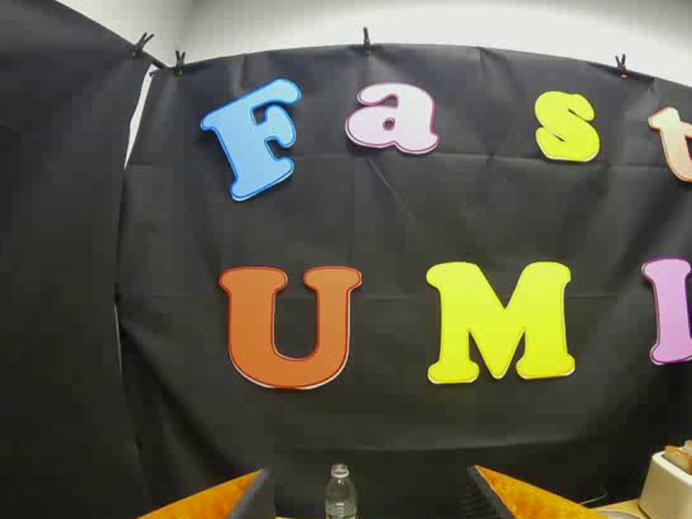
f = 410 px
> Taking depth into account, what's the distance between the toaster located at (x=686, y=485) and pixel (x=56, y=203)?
53.5 inches.
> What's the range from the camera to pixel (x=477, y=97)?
34.8 inches.
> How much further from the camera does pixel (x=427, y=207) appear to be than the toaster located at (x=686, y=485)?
18.7 inches.
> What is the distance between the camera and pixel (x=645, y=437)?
25.7 inches.
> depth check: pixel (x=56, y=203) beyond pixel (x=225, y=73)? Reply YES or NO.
NO.
